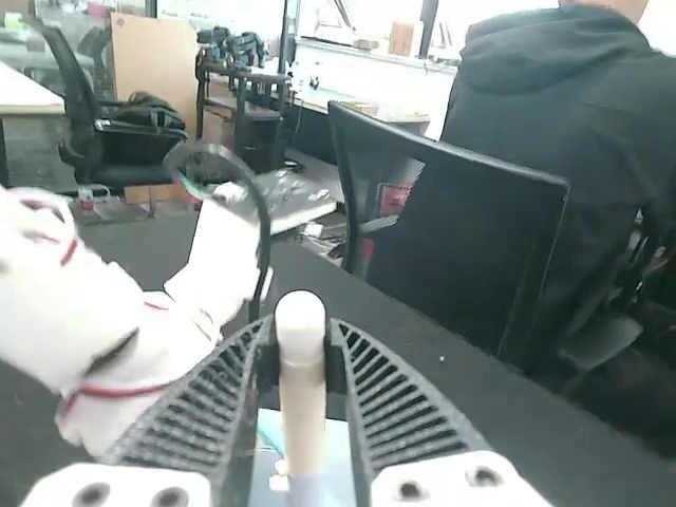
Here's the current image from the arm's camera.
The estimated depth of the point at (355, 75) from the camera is 228.1 cm.
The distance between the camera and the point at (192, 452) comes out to 8.1 cm.
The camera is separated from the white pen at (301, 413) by 13.2 cm.
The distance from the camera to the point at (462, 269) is 73.7 cm.
